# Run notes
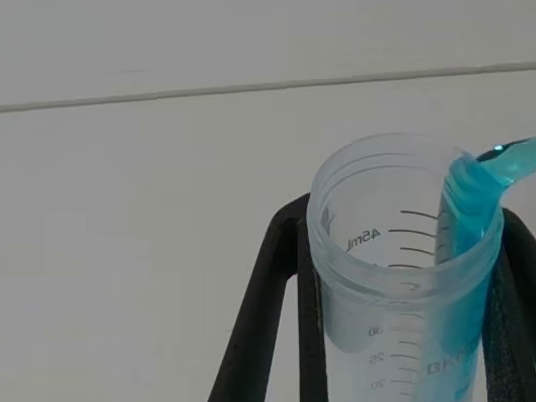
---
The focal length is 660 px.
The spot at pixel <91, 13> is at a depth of 46.1 cm.
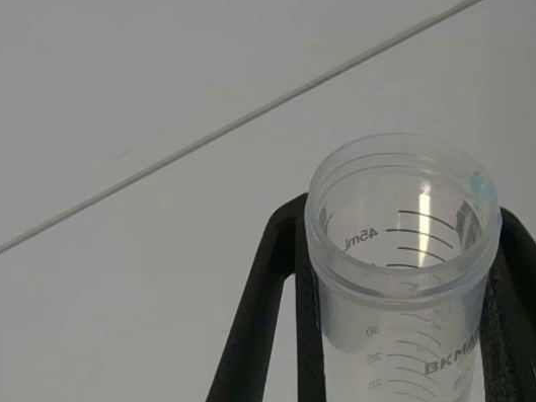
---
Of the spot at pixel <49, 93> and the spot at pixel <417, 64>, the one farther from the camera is the spot at pixel <49, 93>.
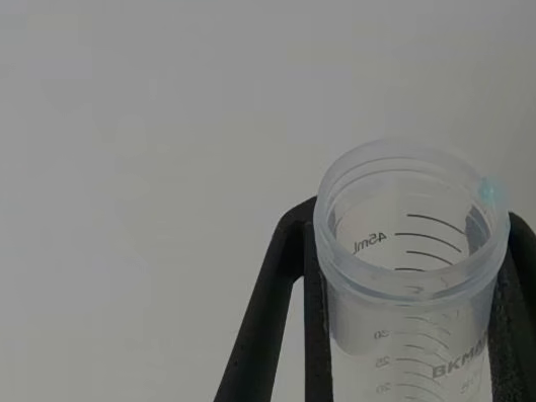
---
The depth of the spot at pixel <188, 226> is 34.3 cm.
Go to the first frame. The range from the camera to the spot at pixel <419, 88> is 41.4 cm.
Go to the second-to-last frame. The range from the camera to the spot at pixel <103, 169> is 44.2 cm.
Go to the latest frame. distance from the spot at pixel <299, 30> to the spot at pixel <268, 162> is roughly 7.3 cm
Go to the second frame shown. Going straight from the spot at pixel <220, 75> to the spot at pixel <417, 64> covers 12.7 cm.
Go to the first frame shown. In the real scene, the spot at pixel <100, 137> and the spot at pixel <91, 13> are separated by 9.3 cm, point to point.
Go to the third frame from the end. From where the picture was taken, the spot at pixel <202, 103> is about 42.8 cm away.
